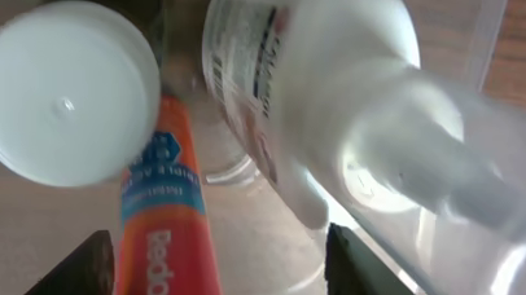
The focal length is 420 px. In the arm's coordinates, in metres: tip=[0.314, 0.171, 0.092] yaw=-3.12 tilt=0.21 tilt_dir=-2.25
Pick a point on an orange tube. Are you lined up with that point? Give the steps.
Orange tube: pixel (170, 237)
Where the gripper would land: (202, 253)
Offset right in the picture ≈ -0.007 m
Offset up in the picture ≈ 0.003 m
Picture right, in the arm's axes = (cos(yaw), sin(yaw)) = (cos(-3.12), sin(-3.12)) = (-1.000, -0.022)
Picture up, in the arm's axes = (-sin(yaw), cos(yaw)) = (0.022, -1.000)
Move = offset right * picture right + offset up * picture up = -0.007 * (-1.000, -0.022) + 0.003 * (0.022, -1.000) = (0.007, -0.003) m
Target = tip + move = (0.314, 0.171) + (0.007, -0.003) = (0.321, 0.168) m
Distance to move = sqrt(0.007^2 + (-0.003)^2) = 0.008 m
Lined up (within 0.02 m)? 0.008 < 0.02, so yes
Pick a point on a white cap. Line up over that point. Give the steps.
White cap: pixel (66, 108)
Where the gripper would land: (202, 253)
Offset right in the picture ≈ -0.023 m
Offset up in the picture ≈ 0.041 m
Picture right, in the arm's axes = (cos(yaw), sin(yaw)) = (cos(-3.12), sin(-3.12)) = (-1.000, -0.022)
Picture up, in the arm's axes = (-sin(yaw), cos(yaw)) = (0.022, -1.000)
Move = offset right * picture right + offset up * picture up = -0.023 * (-1.000, -0.022) + 0.041 * (0.022, -1.000) = (0.024, -0.040) m
Target = tip + move = (0.314, 0.171) + (0.024, -0.040) = (0.338, 0.131) m
Distance to move = sqrt(0.024^2 + (-0.040)^2) = 0.047 m
Lined up before the move (within 0.02 m)? 0.047 >= 0.02, so no
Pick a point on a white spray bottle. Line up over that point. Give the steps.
White spray bottle: pixel (337, 88)
Where the gripper would land: (202, 253)
Offset right in the picture ≈ 0.024 m
Offset up in the picture ≈ 0.040 m
Picture right, in the arm's axes = (cos(yaw), sin(yaw)) = (cos(-3.12), sin(-3.12)) = (-1.000, -0.022)
Picture up, in the arm's axes = (-sin(yaw), cos(yaw)) = (0.022, -1.000)
Move = offset right * picture right + offset up * picture up = 0.024 * (-1.000, -0.022) + 0.040 * (0.022, -1.000) = (-0.023, -0.041) m
Target = tip + move = (0.314, 0.171) + (-0.023, -0.041) = (0.291, 0.130) m
Distance to move = sqrt((-0.023)^2 + (-0.041)^2) = 0.047 m
Lined up before the move (within 0.02 m)? 0.047 >= 0.02, so no
